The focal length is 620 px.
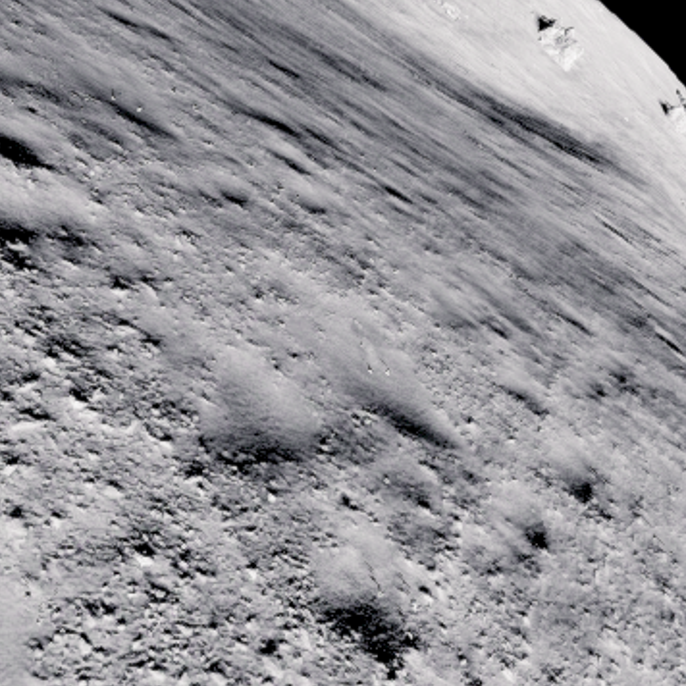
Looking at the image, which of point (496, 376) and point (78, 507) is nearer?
point (78, 507)

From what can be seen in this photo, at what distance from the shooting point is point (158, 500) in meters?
3.31

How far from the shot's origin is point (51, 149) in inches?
185

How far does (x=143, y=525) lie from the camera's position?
3.16 m

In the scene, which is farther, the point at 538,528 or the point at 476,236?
the point at 476,236

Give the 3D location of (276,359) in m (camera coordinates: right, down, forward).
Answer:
(-0.53, 0.10, 4.76)

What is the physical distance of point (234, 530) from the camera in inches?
138

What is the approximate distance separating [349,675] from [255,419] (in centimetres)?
152

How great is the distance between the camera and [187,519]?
132 inches

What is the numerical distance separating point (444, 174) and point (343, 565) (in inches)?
420

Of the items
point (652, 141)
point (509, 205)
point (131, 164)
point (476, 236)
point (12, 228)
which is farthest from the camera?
point (652, 141)

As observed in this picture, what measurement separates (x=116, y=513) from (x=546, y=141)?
117 feet

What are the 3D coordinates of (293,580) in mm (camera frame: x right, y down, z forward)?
(-289, 1269, 3584)

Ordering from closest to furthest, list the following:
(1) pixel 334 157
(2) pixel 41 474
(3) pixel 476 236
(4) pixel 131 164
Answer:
(2) pixel 41 474 → (4) pixel 131 164 → (1) pixel 334 157 → (3) pixel 476 236

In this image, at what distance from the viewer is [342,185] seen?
8.53 m

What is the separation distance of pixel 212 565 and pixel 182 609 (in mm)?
291

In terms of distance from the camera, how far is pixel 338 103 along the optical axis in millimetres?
12338

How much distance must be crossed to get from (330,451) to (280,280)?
5.89ft

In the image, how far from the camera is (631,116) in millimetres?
71887

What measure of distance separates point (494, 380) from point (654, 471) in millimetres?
2692

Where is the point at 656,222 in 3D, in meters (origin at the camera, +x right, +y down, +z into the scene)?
(15.71, -6.33, 32.32)

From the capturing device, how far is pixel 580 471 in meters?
6.95

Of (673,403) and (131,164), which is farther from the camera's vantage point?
(673,403)
